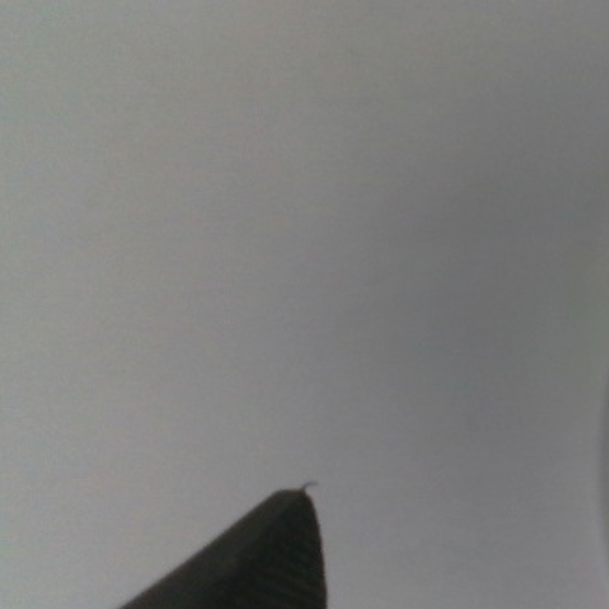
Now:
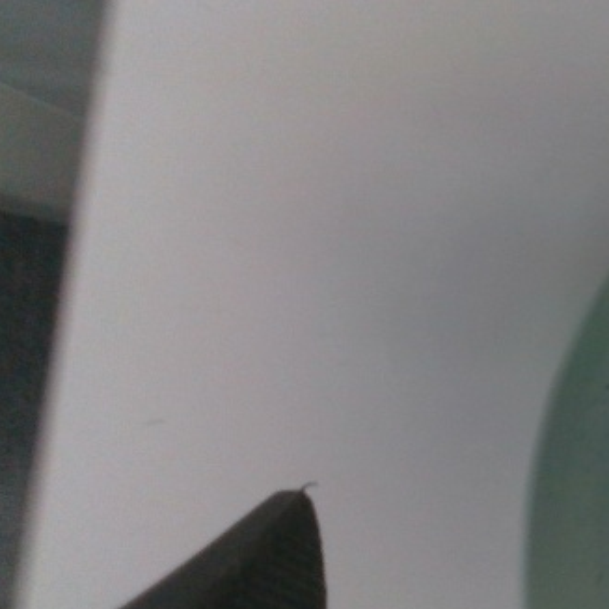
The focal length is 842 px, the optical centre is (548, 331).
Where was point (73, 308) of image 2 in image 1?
out of view
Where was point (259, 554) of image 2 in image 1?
on the gripper
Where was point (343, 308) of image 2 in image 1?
out of view
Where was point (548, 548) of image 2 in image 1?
out of view
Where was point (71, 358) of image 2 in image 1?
out of view
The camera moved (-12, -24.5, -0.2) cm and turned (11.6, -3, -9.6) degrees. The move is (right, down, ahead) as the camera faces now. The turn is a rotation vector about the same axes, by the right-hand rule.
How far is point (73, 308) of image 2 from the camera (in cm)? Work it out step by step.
Same point in image 1: out of view, so can't triangulate
Estimated depth ≈ 17.8 cm
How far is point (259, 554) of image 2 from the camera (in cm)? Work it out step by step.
Same point in image 1: it moves with the camera, so can't triangulate
Estimated depth ≈ 9.8 cm
